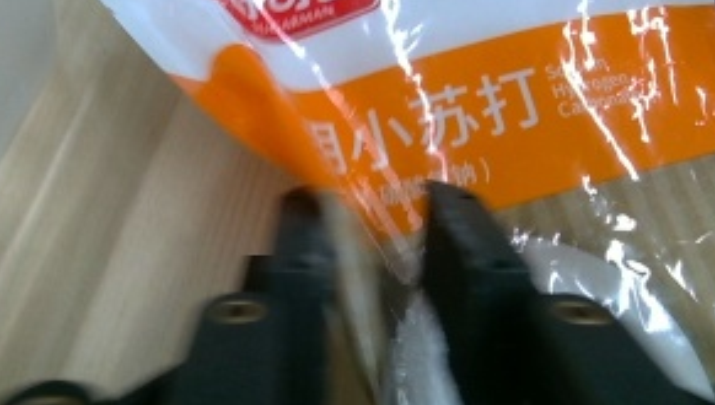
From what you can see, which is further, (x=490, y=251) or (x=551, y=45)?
(x=551, y=45)

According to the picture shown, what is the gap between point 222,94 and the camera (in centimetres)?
9.4

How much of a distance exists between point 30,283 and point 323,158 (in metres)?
0.068

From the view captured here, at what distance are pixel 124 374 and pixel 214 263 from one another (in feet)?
0.097

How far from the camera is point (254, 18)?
0.317 ft

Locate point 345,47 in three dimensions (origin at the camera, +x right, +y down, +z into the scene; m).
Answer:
(-0.002, -0.029, 0.099)

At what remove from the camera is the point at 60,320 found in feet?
0.349

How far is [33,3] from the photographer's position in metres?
0.133

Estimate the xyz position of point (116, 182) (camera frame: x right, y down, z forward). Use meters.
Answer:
(-0.056, -0.005, 0.121)

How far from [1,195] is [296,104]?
0.071 meters

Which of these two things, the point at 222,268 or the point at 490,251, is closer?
the point at 490,251

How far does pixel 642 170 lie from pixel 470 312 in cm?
6.9

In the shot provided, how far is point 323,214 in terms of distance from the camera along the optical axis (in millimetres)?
91

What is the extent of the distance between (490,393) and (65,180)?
0.328 ft

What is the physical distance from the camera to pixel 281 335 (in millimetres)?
66

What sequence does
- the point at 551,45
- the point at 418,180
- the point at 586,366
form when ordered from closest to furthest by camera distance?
the point at 586,366, the point at 418,180, the point at 551,45

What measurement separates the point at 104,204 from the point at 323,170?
5.7 cm

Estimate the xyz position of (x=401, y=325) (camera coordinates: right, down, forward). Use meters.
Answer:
(0.008, 0.022, 0.096)

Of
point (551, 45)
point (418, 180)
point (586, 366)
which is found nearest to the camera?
point (586, 366)

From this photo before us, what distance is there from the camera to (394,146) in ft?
0.313

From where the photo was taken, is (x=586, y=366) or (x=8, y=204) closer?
(x=586, y=366)

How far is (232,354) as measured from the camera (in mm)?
61

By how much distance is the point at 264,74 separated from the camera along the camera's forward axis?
0.093m
